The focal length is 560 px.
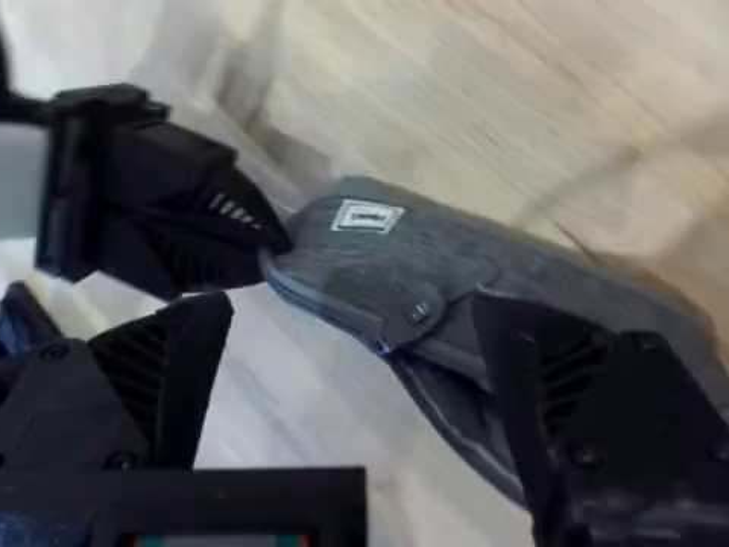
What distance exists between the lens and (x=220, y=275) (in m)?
0.31

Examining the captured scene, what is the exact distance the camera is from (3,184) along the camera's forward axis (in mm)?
262

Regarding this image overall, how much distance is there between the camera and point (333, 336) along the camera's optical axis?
0.38m

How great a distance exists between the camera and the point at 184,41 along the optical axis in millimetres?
395

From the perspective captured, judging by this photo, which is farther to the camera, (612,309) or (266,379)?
(266,379)

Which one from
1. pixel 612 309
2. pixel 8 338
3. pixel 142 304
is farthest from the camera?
pixel 8 338

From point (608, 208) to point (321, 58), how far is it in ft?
0.63

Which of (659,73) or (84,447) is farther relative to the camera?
(659,73)

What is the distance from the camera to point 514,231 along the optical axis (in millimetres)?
305

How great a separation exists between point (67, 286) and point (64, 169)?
0.28 metres

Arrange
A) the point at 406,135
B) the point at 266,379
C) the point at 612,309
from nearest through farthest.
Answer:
the point at 612,309 < the point at 406,135 < the point at 266,379

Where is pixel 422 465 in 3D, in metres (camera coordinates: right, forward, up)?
(0.037, 0.360, -0.123)

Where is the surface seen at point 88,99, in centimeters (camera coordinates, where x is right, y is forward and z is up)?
(-13.7, 27.1, 8.7)

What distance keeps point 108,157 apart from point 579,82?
0.786 ft

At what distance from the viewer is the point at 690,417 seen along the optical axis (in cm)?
11.8

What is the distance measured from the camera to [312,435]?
39.9 cm

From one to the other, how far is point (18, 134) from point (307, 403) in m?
0.24

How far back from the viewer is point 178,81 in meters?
0.40

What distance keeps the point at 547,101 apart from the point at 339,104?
0.12 m

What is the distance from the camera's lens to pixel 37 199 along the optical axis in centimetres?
28.0

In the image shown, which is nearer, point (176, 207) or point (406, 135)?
point (176, 207)

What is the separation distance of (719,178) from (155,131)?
10.75 inches

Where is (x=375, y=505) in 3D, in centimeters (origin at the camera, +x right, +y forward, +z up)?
(0.8, 38.2, -15.8)
